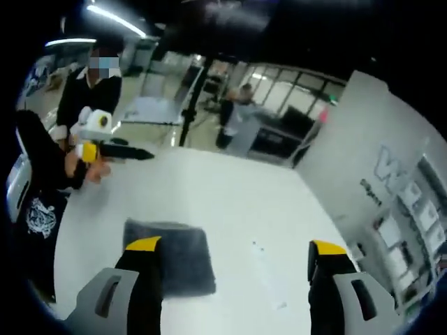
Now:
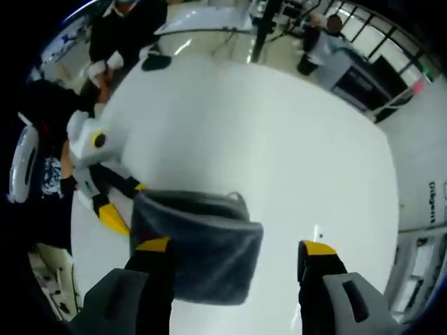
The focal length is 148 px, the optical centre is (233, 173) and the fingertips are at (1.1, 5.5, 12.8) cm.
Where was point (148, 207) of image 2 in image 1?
[135, 223]
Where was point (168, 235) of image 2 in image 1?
[157, 236]
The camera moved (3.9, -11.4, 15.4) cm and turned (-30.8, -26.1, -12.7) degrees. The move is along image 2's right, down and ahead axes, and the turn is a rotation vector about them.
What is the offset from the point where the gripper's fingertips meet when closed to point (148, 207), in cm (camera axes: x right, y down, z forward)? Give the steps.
In image 1: (135, 223)
Lens distortion: too large to triangulate
Depth ≈ 15.9 cm
Right of the camera ≈ -10.5 cm
Down from the camera ≈ 4.2 cm
From the fingertips = (right, down, depth) − fingertips = (-10.5, 4.2, 15.9) − (1.1, 5.5, 12.8) = (-11.6, -1.3, 3.1) cm
If I closed now, would that point be between the fingertips? no
